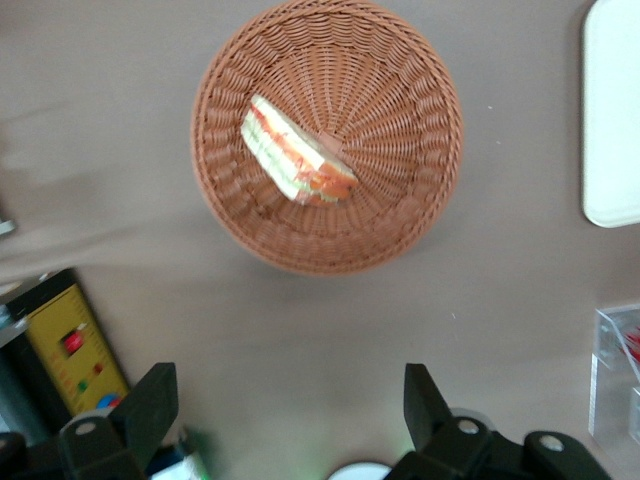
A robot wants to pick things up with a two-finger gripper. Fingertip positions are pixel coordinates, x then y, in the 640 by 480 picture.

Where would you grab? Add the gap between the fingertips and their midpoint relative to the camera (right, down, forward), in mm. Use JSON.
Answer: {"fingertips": [[272, 198], [322, 132]], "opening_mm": 80, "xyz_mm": [-25, -77, 376]}

